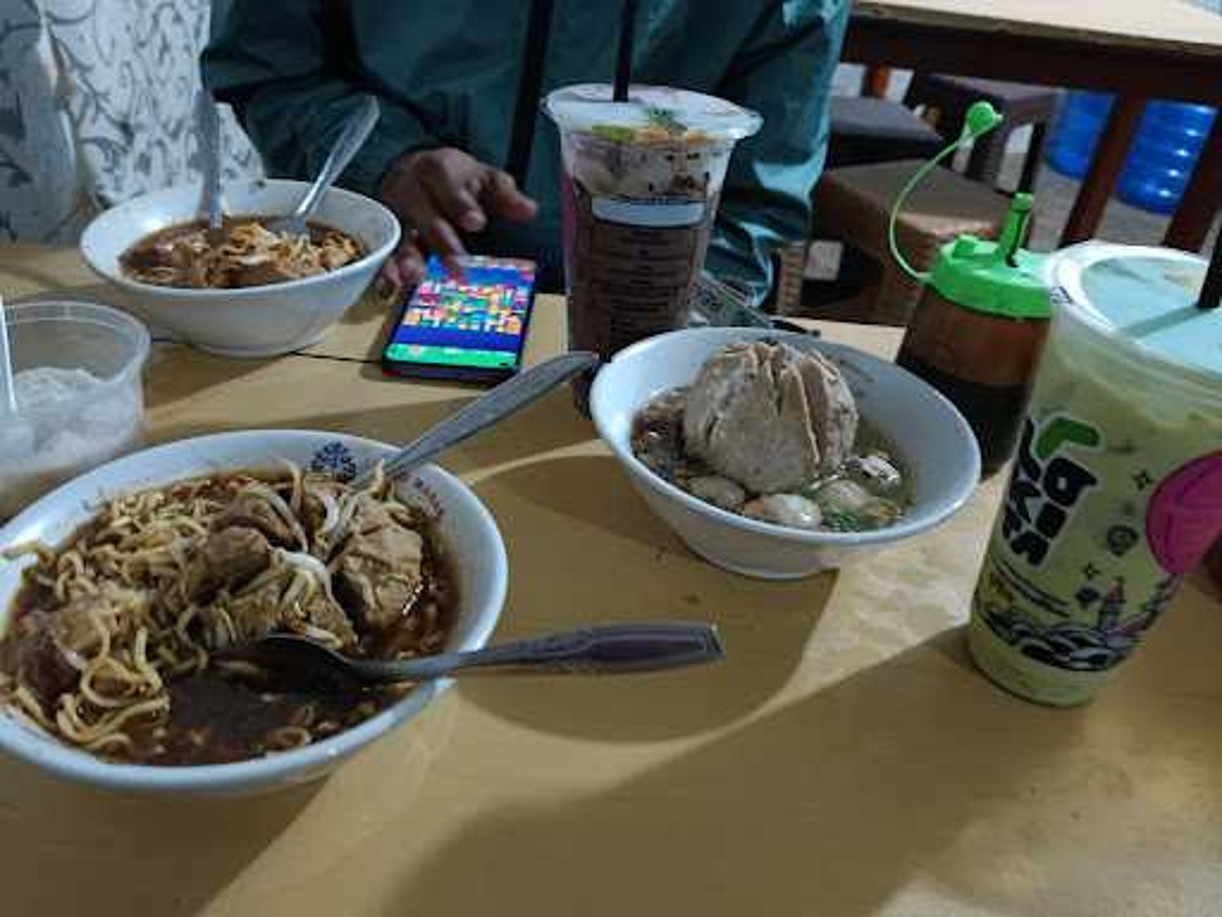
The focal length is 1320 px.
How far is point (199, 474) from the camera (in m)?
0.538
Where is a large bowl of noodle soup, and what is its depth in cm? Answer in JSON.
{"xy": [244, 304], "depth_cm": 63.8}
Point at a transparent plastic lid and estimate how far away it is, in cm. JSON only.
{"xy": [650, 115], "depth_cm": 58.6}
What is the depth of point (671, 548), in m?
0.583
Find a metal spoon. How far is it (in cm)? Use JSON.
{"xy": [490, 660], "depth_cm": 44.5}
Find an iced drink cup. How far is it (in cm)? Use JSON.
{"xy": [638, 206], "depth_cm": 58.6}
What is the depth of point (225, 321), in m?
0.647
